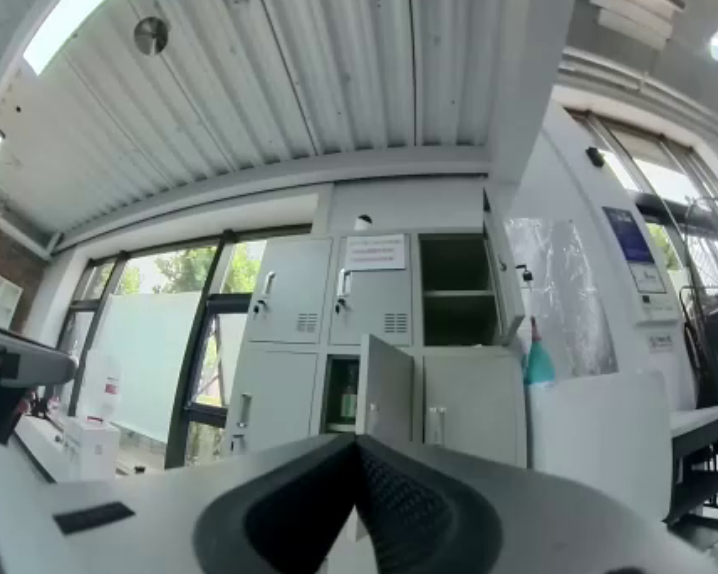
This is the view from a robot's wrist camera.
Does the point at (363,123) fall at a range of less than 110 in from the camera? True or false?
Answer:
True.
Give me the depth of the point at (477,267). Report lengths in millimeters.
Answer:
1028 mm.
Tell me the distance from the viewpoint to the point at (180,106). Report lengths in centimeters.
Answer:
138.3 cm.
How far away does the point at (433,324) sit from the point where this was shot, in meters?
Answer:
1.017 m.
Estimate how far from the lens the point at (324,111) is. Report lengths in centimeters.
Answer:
152.4 cm.
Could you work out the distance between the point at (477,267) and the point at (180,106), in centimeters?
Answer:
217.9 cm.
